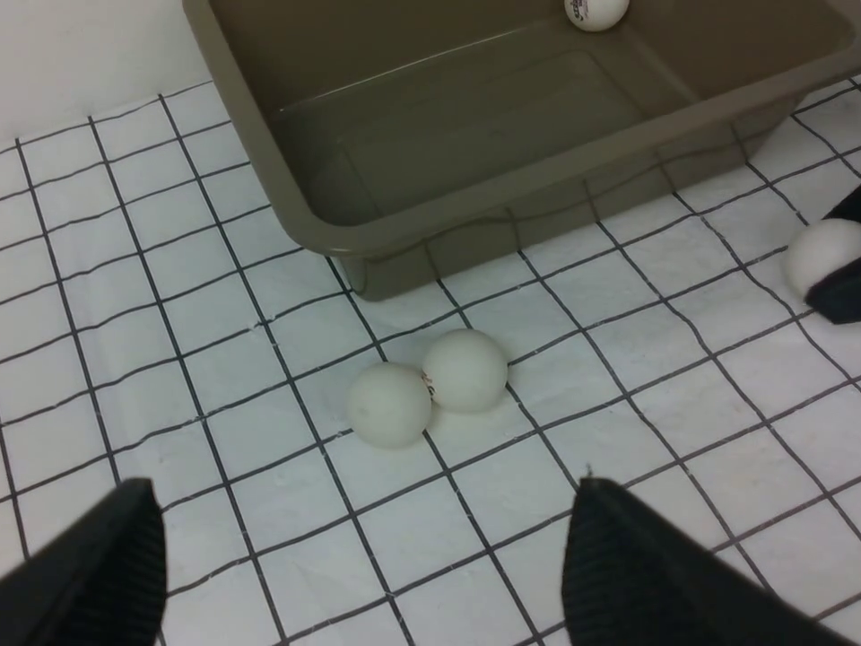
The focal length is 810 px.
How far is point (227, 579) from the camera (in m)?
0.35
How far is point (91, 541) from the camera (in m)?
0.10
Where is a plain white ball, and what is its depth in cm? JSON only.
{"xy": [465, 362], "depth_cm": 36.9}
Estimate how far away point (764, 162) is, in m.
0.47
